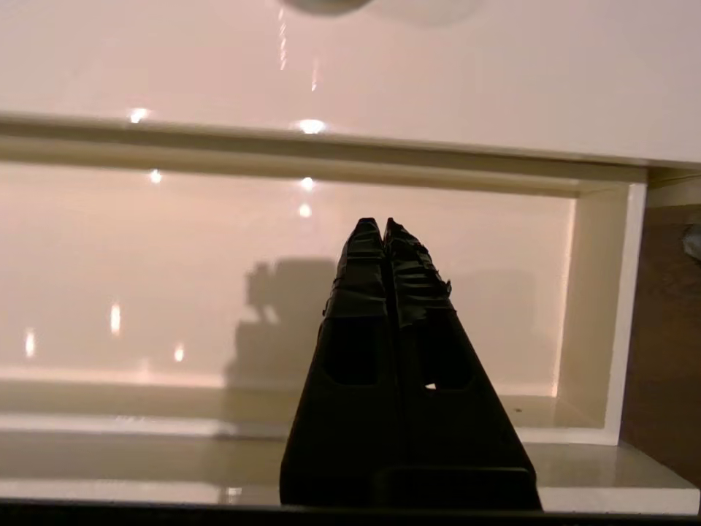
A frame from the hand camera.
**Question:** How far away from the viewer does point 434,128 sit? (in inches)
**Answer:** 9.1in

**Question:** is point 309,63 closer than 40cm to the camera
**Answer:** yes

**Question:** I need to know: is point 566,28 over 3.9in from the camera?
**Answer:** yes

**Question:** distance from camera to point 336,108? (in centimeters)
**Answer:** 22.7cm

